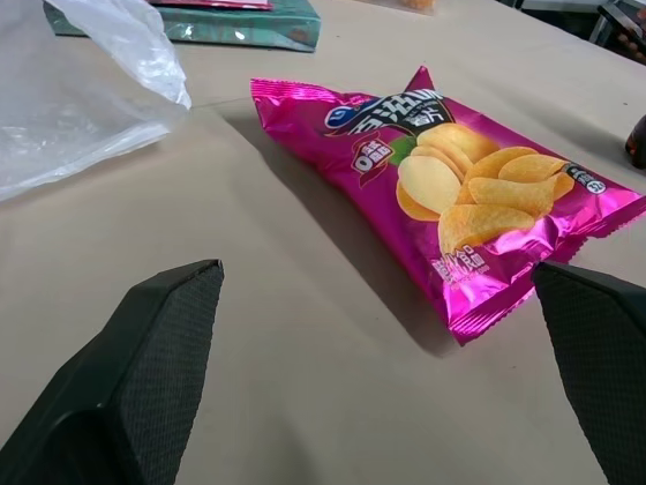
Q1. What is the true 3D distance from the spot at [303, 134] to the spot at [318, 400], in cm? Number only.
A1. 14.9

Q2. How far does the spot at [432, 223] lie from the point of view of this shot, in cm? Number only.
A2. 19.2

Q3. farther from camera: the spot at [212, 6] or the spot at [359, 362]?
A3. spot at [212, 6]

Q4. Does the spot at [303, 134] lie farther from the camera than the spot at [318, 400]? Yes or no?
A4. Yes.

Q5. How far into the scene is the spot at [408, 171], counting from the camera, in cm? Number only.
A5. 21.0

